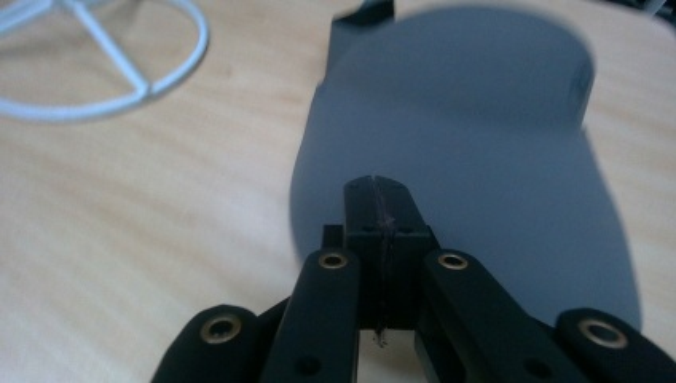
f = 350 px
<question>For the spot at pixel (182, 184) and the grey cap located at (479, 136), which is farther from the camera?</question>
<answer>The grey cap located at (479, 136)</answer>
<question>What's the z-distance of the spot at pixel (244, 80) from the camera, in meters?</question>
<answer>0.215 meters</answer>
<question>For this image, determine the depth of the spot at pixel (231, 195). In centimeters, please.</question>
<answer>16.8 centimeters</answer>
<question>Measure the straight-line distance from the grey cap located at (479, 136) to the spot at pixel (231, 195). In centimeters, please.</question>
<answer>14.1 centimeters</answer>
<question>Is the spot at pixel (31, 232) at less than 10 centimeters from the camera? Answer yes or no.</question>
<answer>No</answer>
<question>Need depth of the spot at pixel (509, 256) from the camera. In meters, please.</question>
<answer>0.162 meters</answer>
